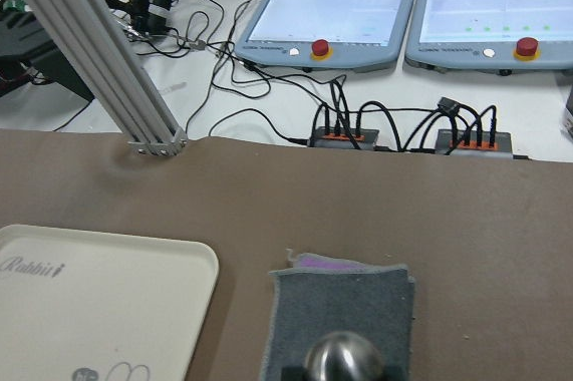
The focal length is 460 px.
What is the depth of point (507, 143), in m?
0.465
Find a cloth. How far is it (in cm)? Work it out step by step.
Location: (326, 295)
Edges: (272, 316), (410, 326)
Size in pixels = √((410 − 272)² + (326 − 316)²) = 138 px
Physical size ≈ 11.5 cm
Depth = focal length × physical size / size in pixels = 460 × 11.5 / 138 = 38.3 cm
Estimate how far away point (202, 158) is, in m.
0.528
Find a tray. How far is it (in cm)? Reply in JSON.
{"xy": [81, 305], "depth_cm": 45.2}
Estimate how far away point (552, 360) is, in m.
0.345
